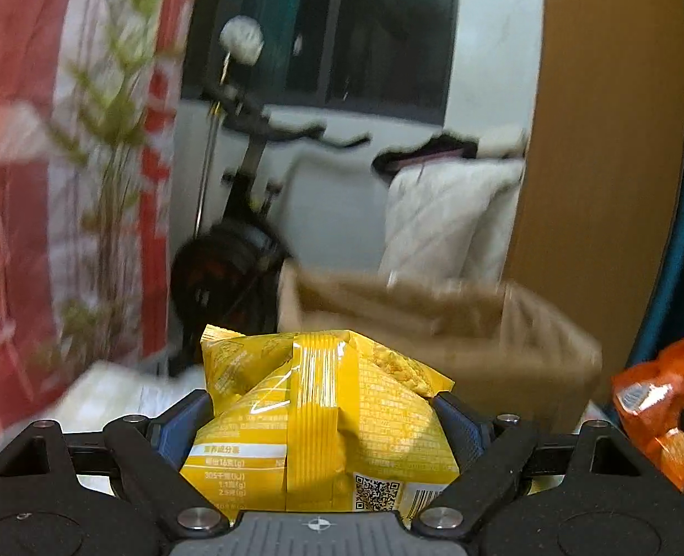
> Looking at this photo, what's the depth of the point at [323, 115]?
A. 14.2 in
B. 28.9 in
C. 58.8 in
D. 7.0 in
C.
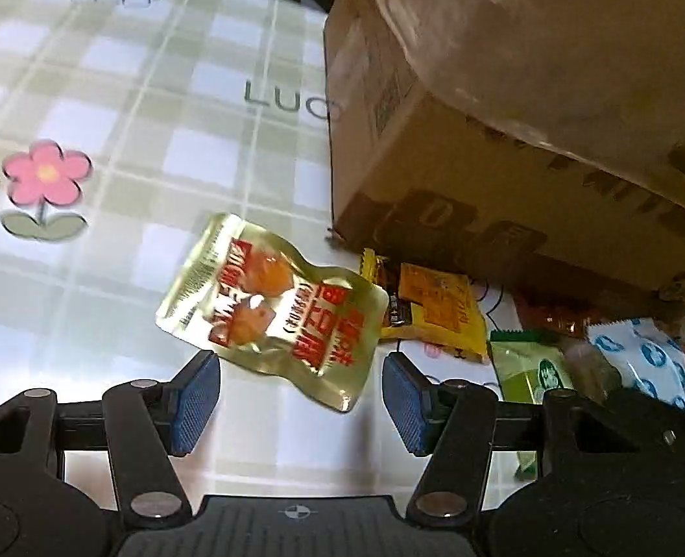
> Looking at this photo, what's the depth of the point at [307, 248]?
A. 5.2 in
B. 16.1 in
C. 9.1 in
C.
